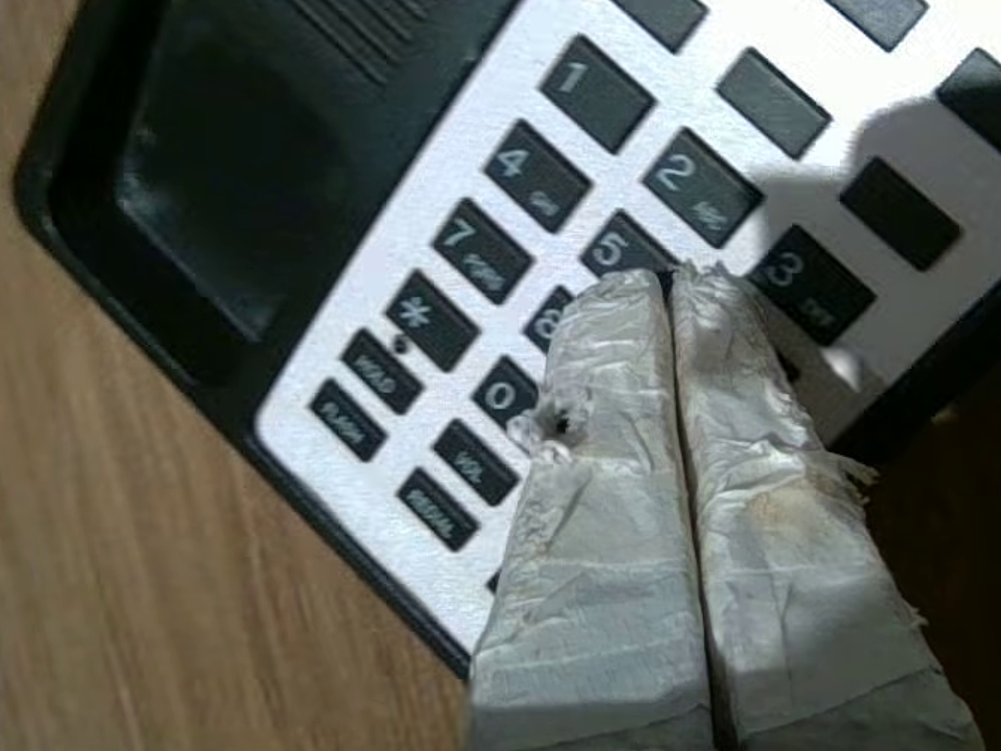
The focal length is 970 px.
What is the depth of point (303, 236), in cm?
16.7
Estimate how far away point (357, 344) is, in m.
0.167
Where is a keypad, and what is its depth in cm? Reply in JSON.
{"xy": [798, 276], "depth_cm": 13.4}
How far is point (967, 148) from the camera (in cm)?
12.2
